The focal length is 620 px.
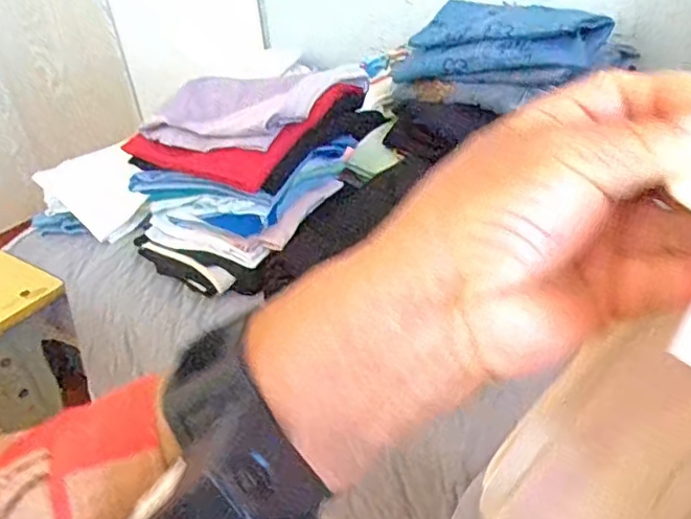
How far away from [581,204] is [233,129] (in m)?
0.598

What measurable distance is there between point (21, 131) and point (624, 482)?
1.808 metres

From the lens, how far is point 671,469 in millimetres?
265

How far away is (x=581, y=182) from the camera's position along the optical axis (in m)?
0.169

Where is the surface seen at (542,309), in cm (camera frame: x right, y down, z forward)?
(5.6, 1.4, 17.6)

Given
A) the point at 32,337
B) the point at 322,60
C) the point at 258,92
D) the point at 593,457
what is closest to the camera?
the point at 593,457

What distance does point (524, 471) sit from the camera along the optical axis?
291mm

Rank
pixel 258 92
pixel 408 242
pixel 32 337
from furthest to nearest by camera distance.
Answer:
pixel 32 337 → pixel 258 92 → pixel 408 242

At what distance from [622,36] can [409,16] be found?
397mm

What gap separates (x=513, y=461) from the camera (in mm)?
293

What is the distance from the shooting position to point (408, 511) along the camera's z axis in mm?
644

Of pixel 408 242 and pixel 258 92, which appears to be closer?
pixel 408 242

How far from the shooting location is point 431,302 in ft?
0.568

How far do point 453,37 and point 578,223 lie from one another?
74.5 centimetres

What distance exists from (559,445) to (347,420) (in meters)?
0.128

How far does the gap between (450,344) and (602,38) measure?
2.722 ft

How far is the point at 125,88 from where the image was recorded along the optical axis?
2.002 m

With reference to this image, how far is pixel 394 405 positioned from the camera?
0.181 meters

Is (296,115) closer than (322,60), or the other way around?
(296,115)

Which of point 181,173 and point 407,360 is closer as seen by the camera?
point 407,360

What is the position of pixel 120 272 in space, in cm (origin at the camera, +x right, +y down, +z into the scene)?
(-31.4, 1.8, 87.8)

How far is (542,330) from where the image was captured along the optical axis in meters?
0.178

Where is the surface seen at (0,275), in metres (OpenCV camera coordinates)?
(-0.681, 0.032, 1.241)
